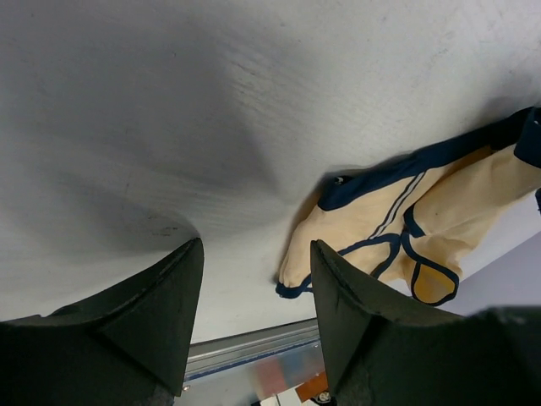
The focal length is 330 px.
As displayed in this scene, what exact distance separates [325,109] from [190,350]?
0.240 m

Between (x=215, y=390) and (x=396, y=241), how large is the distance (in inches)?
14.65

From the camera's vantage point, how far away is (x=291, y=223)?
17.6 cm

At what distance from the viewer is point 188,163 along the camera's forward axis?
4.35 inches

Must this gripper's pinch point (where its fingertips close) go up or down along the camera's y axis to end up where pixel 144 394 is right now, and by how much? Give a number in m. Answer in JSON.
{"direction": "down", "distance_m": 0.029}

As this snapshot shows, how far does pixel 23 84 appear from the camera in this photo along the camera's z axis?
7.1 cm

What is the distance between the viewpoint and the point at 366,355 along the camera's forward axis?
6.5 cm

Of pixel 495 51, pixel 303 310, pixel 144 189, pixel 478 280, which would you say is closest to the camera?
pixel 144 189

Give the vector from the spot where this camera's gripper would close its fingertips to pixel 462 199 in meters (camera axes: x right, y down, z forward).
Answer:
(0.113, -0.021, 0.033)

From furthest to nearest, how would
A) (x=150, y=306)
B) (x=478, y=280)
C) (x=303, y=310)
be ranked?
(x=478, y=280) → (x=303, y=310) → (x=150, y=306)

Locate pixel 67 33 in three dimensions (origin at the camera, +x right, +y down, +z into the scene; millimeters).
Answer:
(-41, -36, 68)

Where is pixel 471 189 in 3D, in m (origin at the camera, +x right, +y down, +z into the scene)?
(0.110, -0.009, 0.178)

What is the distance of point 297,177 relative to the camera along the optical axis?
144 millimetres

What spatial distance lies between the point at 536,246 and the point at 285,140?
2.819ft

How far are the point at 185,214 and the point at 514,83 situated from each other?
16.9 centimetres

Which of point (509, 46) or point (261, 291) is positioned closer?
point (509, 46)

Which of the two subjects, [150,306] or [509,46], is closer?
[150,306]

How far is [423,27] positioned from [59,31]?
104 millimetres

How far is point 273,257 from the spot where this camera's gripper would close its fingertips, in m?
0.052

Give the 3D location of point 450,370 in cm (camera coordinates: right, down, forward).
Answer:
(2.3, 2.1, 4.2)

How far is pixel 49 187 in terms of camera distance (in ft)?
0.309

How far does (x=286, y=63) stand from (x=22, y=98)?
2.62 inches

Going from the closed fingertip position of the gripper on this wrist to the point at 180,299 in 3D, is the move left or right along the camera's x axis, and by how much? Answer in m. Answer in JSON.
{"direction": "left", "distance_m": 0.024}

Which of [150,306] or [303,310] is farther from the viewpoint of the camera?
[303,310]

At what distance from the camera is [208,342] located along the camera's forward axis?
287 millimetres

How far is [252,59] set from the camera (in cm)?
9.1

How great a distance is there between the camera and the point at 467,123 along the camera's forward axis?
0.567ft
